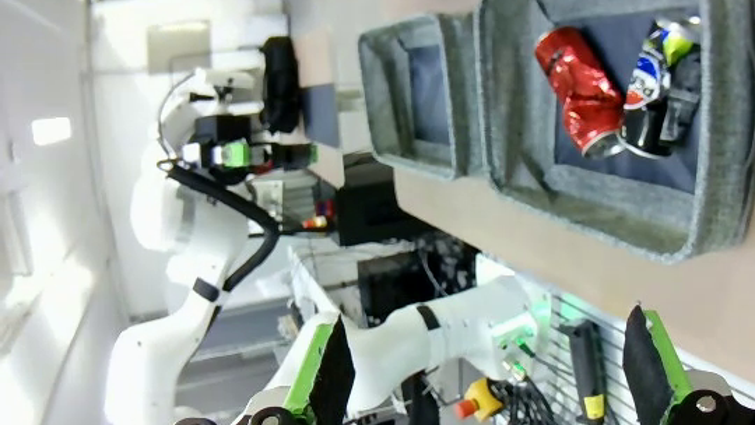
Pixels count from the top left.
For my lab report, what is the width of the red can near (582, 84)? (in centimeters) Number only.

5.2

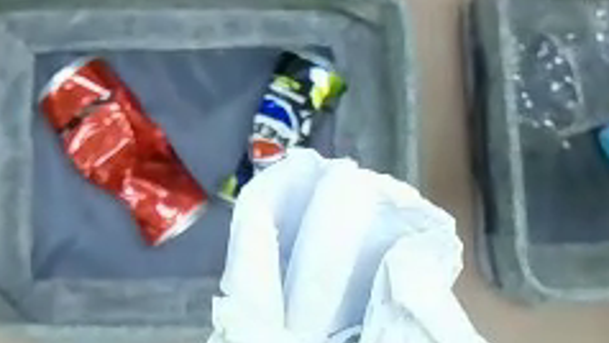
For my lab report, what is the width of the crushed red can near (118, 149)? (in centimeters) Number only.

5.7

